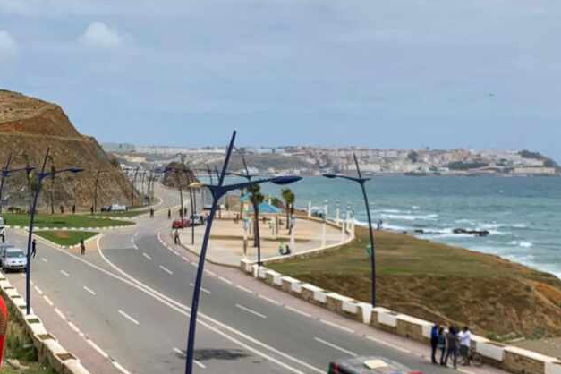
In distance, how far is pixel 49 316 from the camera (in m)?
32.1

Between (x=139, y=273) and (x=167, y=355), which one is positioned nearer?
(x=167, y=355)

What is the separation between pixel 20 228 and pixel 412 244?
32.0m

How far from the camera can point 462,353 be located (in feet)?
88.5

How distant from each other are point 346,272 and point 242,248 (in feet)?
52.1

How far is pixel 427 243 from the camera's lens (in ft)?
224

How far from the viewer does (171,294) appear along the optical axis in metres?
38.9

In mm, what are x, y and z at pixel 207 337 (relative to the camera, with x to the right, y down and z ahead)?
(-2537, 5216, 29791)

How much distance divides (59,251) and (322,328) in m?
27.0

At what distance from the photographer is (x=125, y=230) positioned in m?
73.8

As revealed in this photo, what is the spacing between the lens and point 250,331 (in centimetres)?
3108

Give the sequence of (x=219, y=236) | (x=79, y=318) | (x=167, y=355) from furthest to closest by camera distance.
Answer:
(x=219, y=236) > (x=79, y=318) > (x=167, y=355)

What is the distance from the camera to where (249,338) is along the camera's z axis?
97.8 ft

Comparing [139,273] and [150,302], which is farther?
[139,273]

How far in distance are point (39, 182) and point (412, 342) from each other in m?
17.1

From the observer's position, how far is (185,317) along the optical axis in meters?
33.3

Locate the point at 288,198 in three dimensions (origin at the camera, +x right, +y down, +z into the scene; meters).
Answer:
(0.65, 1.00, 72.59)

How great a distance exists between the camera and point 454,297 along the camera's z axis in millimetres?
45221

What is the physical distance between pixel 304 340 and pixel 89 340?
7.33m

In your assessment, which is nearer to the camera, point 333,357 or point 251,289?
point 333,357

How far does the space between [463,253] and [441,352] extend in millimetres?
34898

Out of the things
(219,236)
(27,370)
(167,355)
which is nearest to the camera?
(27,370)

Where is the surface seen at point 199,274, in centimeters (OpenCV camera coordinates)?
(-177, 192, 1906)
